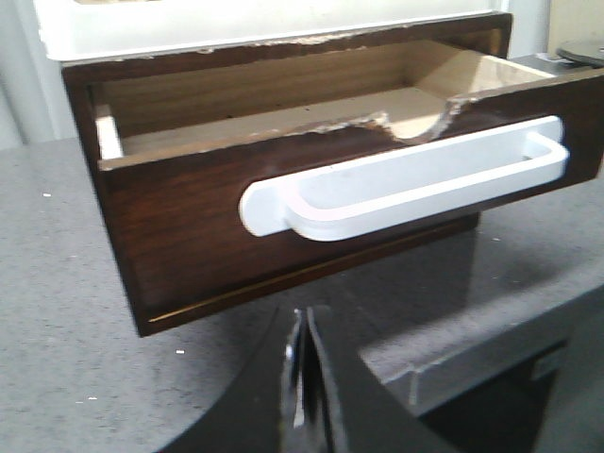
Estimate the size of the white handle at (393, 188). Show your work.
True span: about 18.0 cm
Opposite edges: (243, 223), (565, 149)
Span in pixels = sqrt((565 - 243)^2 + (223 - 149)^2) = 330 px
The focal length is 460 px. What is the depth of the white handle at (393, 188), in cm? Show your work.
Distance = focal length * true span / span in pixels = 460 * 18.0 / 330 = 25.1 cm
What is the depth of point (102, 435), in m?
0.303
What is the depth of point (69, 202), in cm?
58.0
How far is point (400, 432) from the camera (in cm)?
6.5
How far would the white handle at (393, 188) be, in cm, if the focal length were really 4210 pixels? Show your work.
Distance = focal length * true span / span in pixels = 4210 * 18.0 / 330 = 229.6 cm
